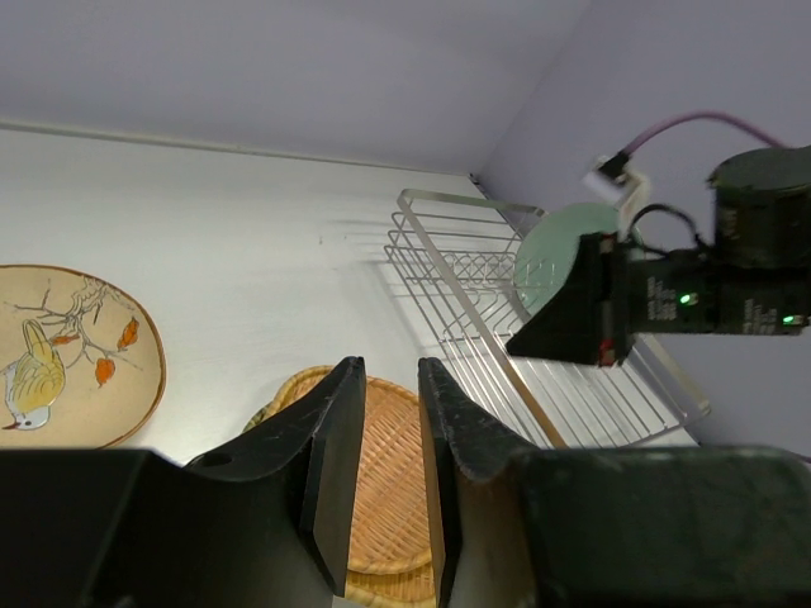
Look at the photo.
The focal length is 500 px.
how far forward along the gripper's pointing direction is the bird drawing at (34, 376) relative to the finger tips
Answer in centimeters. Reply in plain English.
Depth-wise, along the approach, the bird drawing at (34, 376) lies in front of the fingers by 11.7 cm.
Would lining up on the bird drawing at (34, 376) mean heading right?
no
